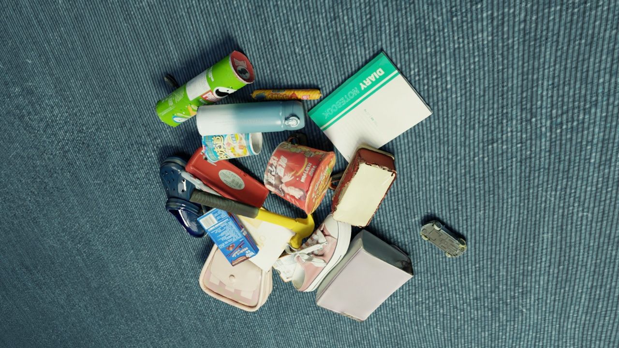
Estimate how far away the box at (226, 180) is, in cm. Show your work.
Edge pixels: (191, 157), (264, 202)
Real span across the line of sight ≈ 20.6 cm
Span in the image = sqrt((264 - 191)^2 + (202 - 157)^2) = 86 px
Focal length ≈ 440 px
Depth = focal length * real span / span in the image = 440 * 20.6 / 86 = 105.4 cm
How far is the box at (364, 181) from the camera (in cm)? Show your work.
Edge pixels: (381, 150), (342, 222)
Real span across the line of sight ≈ 17.0 cm
Span in the image = sqrt((381 - 342)^2 + (222 - 150)^2) = 82 px
Depth = focal length * real span / span in the image = 440 * 17.0 / 82 = 91.2 cm
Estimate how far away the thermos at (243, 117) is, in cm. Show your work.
Edge pixels: (196, 121), (305, 114)
Real span across the line of sight ≈ 22.5 cm
Span in the image = sqrt((305 - 196)^2 + (121 - 114)^2) = 109 px
Depth = focal length * real span / span in the image = 440 * 22.5 / 109 = 90.8 cm
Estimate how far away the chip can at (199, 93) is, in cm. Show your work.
Edge pixels: (161, 120), (250, 62)
Real span across the line of sight ≈ 22.7 cm
Span in the image = sqrt((250 - 161)^2 + (120 - 62)^2) = 106 px
Depth = focal length * real span / span in the image = 440 * 22.7 / 106 = 94.2 cm
